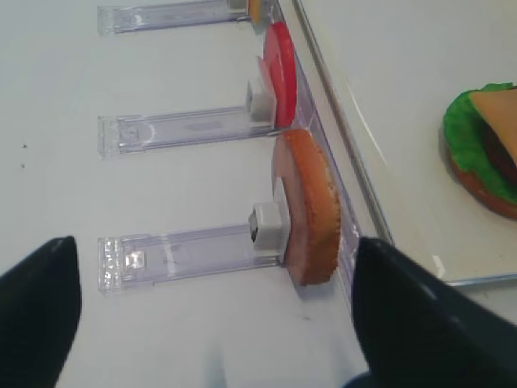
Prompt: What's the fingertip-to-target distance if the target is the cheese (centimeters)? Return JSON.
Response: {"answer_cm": 31.8}

